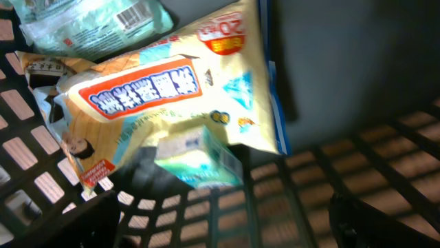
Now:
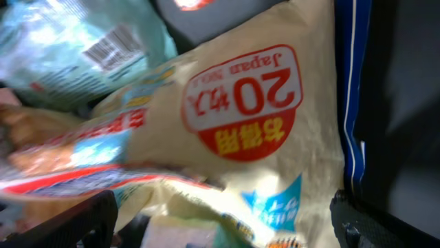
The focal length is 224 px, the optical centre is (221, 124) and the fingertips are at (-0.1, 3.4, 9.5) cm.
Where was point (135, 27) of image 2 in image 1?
[147, 3]
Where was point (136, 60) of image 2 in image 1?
[146, 23]
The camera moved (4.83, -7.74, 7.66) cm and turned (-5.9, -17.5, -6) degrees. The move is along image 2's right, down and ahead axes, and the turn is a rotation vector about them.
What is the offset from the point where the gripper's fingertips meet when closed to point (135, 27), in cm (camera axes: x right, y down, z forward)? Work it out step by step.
Same point in image 1: (147, 3)
Lens distortion: small
With the camera's turn undone = (147, 3) rotated by (5.9, 17.5, 6) degrees = (230, -26)
Disparity in x = 230 - 135 = 95 px
Pixels from centre = 230 - 221 = 9 px
Depth = (focal length × move right - pixels from centre × move ahead) / disparity = (224 × 4.83 - 9 × 7.66) / 95 = (1081.92 - 68.94) / 95 = 1012.98 / 95 = 10.7 cm
Right of the camera = (x - centre x) × depth / focal length = (135 - 221) × 10.7 / 224 = -4.1 cm
Down from the camera = (y - centre y) × depth / focal length = (27 - 124) × 10.7 / 224 = -4.6 cm
Offset = (right, down, depth) - fingertips = (-4.1, -4.6, 10.7) - (-0.1, 3.4, 9.5) = (-4.0, -8.0, 1.2) cm
Between the fingers? no
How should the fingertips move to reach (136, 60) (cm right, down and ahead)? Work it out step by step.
Same point in image 1: (146, 23)
Lens distortion: small
With the camera's turn undone = (146, 23) rotated by (5.9, 17.5, 6) degrees = (227, -5)
Disparity in x = 227 - 136 = 91 px
Pixels from centre = 227 - 221 = 6 px
Depth = (focal length × move right - pixels from centre × move ahead) / disparity = (224 × 4.83 - 6 × 7.66) / 91 = (1081.92 - 45.96) / 91 = 1035.96 / 91 = 11.4 cm
Right of the camera = (x - centre x) × depth / focal length = (136 - 221) × 11.4 / 224 = -4.3 cm
Down from the camera = (y - centre y) × depth / focal length = (60 - 124) × 11.4 / 224 = -3.3 cm
Offset = (right, down, depth) - fingertips = (-4.3, -3.3, 11.4) - (-0.1, 3.4, 9.5) = (-4.2, -6.7, 1.9) cm
Between the fingers? no
